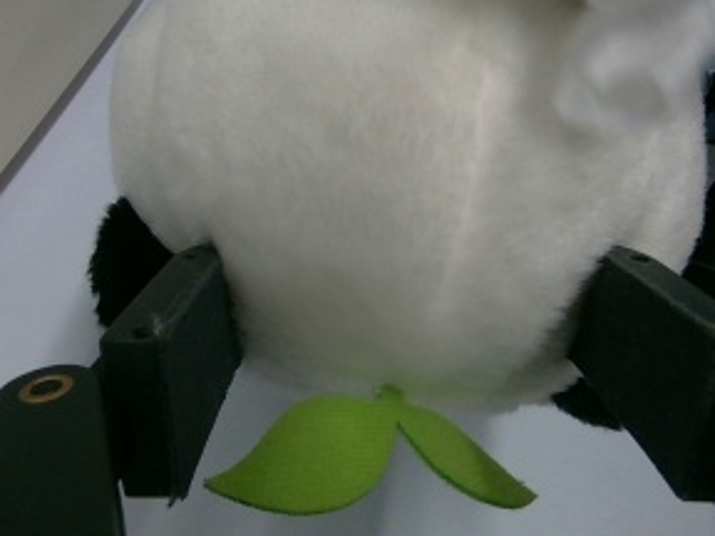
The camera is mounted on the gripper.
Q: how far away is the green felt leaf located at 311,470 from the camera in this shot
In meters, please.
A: 0.076 meters.
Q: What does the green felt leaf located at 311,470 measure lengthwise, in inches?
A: 0.9 inches.
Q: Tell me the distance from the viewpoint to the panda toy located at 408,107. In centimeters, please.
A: 7.3 centimeters.
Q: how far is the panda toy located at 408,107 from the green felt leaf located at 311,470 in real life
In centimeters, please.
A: 5.2 centimeters.
